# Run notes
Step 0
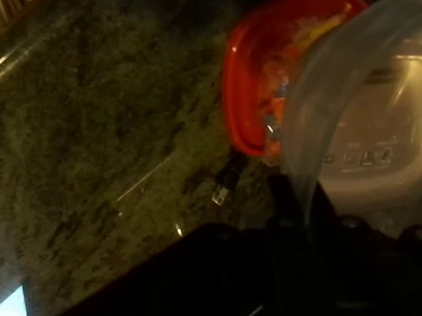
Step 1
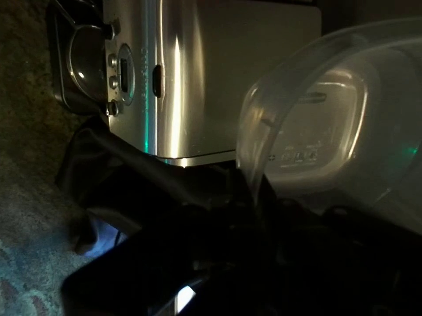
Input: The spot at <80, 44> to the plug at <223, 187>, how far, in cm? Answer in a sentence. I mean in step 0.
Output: The vector from the spot at <80, 44> to the plug at <223, 187> has a length of 21.6 cm.
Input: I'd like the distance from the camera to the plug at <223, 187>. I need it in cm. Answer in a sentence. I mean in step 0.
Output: The image puts the plug at <223, 187> at a depth of 47.2 cm.
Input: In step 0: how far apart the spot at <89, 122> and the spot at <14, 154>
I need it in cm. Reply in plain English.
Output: Straight-line distance, the spot at <89, 122> to the spot at <14, 154>: 6.2 cm.
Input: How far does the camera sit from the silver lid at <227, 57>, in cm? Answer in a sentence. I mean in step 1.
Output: The z-distance from the camera to the silver lid at <227, 57> is 32.0 cm.
